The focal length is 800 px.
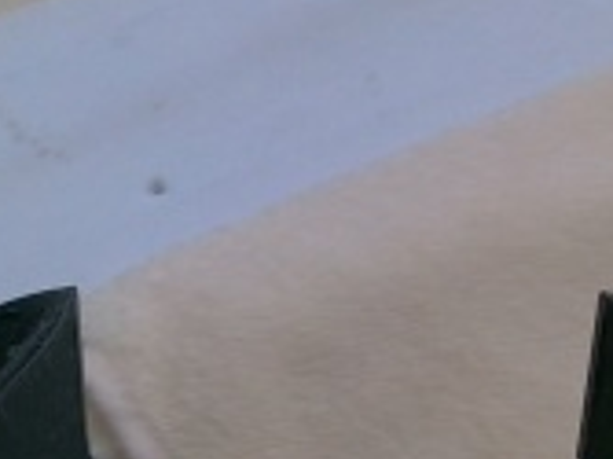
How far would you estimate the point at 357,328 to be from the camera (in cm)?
20.5

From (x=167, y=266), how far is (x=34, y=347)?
122 mm

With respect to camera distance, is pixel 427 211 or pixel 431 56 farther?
pixel 431 56

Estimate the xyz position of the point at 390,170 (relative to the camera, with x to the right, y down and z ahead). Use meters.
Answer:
(0.025, -0.017, 0.241)

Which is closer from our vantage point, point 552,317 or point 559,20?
point 552,317

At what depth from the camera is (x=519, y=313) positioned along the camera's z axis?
214 mm

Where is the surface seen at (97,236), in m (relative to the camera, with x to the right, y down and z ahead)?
(-0.057, 0.002, 0.213)

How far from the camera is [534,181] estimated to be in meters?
0.246

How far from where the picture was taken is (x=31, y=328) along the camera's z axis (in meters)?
0.088

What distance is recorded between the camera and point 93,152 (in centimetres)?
23.2

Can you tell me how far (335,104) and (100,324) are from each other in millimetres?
107

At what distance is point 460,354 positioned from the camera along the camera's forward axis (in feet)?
0.669

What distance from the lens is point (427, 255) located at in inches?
8.76

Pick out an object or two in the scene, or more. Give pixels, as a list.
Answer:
- towel (581, 321)

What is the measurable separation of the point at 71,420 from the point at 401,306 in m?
0.130

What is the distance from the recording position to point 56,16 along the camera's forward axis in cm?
26.8

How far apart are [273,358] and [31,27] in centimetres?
14.5

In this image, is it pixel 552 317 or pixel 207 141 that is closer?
pixel 552 317
